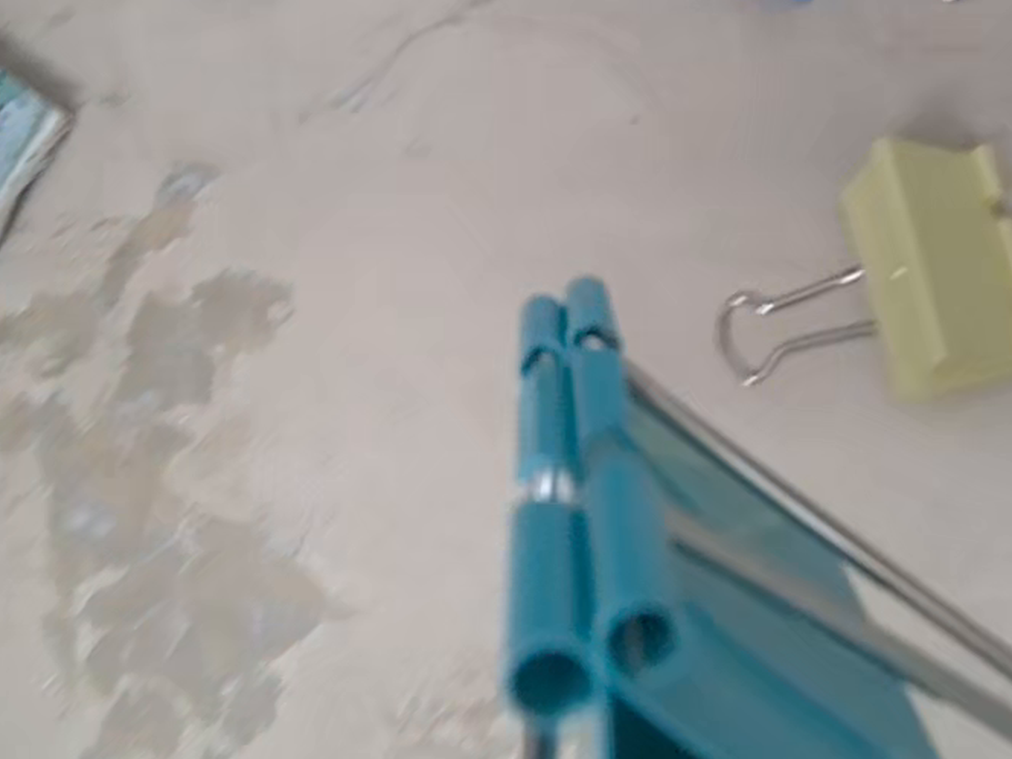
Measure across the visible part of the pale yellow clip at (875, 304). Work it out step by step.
Physical span ≈ 4.8 cm
Edge pixels: (846, 189), (899, 396)
Span in the image = √((899 - 846)² + (396 - 189)²) = 214 px
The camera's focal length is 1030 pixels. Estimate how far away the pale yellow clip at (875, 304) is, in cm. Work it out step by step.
Depth = focal length · physical span / span in the image = 1030 · 4.8 / 214 = 23.1 cm
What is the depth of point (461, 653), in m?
0.27
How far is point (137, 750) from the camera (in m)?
0.30
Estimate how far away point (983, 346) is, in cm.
23.2
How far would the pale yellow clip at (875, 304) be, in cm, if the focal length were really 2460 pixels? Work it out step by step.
Depth = focal length · physical span / span in the image = 2460 · 4.8 / 214 = 55.2 cm
